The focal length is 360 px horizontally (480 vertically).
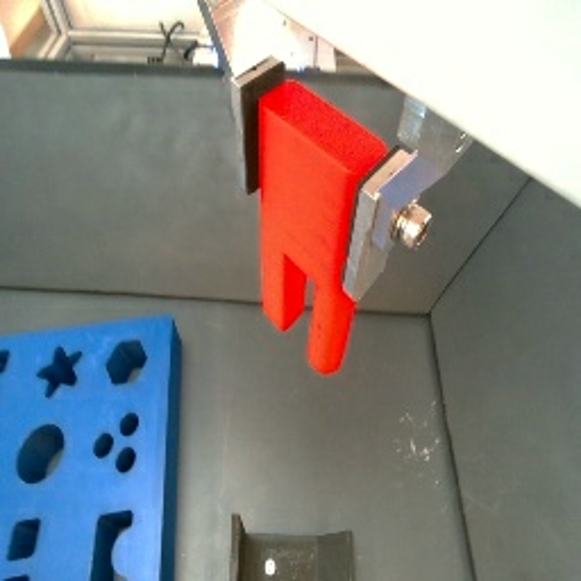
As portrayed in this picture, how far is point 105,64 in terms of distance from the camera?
0.448m

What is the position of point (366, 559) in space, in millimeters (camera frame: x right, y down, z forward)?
(81, 196, 345)

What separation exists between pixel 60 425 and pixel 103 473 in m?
0.063

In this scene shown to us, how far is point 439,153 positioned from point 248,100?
0.234 ft

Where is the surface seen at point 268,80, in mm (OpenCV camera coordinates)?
(-6, -61, 135)

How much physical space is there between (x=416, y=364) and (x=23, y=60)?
573 millimetres

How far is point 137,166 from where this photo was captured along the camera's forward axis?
0.446m

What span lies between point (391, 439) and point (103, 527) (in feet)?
0.976

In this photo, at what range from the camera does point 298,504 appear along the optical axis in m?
0.367

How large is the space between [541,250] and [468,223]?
0.083 m

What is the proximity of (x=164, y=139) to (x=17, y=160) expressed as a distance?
0.637 feet

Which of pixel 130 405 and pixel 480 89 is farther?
pixel 130 405

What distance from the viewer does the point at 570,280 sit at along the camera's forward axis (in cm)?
34.4

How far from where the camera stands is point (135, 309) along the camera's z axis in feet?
1.548

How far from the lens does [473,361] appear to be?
1.304 feet

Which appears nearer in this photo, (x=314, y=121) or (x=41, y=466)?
(x=314, y=121)

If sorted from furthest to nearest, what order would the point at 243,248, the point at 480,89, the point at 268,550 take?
the point at 243,248
the point at 268,550
the point at 480,89

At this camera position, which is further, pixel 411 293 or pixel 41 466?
pixel 411 293

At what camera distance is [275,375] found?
432 millimetres

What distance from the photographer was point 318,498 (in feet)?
1.213

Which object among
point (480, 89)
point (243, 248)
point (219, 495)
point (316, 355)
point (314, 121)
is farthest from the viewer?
point (243, 248)

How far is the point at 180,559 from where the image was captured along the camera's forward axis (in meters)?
0.344

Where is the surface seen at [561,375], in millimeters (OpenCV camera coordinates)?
(260, 58, 328)
